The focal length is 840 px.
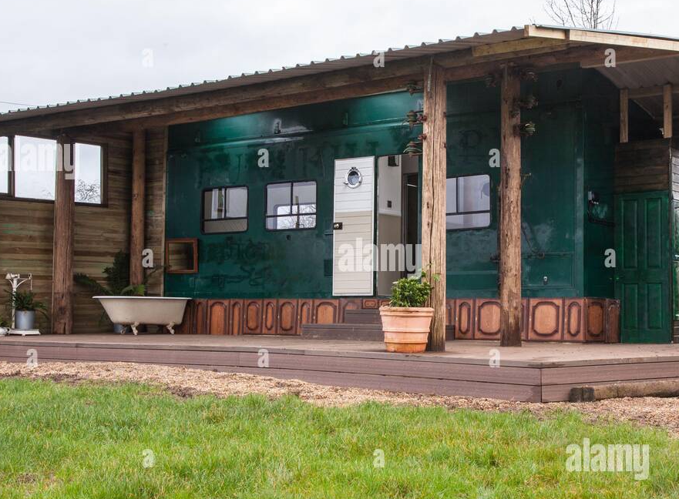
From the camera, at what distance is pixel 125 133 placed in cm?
1390

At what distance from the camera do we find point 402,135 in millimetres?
11329

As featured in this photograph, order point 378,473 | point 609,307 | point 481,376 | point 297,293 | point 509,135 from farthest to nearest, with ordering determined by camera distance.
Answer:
point 297,293, point 609,307, point 509,135, point 481,376, point 378,473

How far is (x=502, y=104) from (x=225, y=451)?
554cm

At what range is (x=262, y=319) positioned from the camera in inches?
498

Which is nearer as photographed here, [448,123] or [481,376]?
[481,376]

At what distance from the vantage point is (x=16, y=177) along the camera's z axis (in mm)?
12767

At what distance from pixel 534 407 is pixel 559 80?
5092 mm

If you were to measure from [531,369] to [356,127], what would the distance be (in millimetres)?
5889

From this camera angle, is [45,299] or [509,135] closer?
[509,135]

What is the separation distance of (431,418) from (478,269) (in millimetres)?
5159

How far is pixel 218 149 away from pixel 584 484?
34.0 ft

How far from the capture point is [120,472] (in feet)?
12.9

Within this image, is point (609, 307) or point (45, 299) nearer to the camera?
point (609, 307)

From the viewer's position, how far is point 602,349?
27.7 feet

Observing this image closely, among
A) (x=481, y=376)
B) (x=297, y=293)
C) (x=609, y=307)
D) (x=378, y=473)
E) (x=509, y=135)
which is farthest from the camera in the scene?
(x=297, y=293)

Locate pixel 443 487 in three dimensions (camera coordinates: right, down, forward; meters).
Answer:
(0.47, 1.07, 3.70)

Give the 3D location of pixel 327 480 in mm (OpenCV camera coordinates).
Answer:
(-54, 1075, 3855)

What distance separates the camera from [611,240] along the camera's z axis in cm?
1054

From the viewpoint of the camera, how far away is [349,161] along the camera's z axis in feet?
38.6

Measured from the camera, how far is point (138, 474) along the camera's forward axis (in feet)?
12.6

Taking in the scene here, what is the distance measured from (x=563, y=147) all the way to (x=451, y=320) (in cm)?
256

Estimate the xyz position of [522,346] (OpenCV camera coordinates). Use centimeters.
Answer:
(201, 106, 907)
